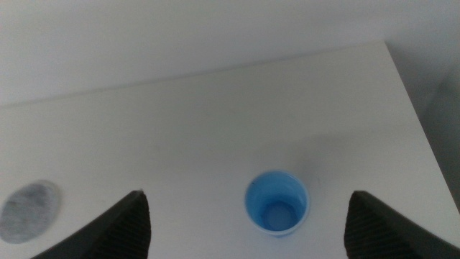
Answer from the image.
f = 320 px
- How far would my fingertips travel in a straight line to get to the cup at (x=277, y=203)? I need it in centimeters. Answer in JSON.
- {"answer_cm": 31.7}
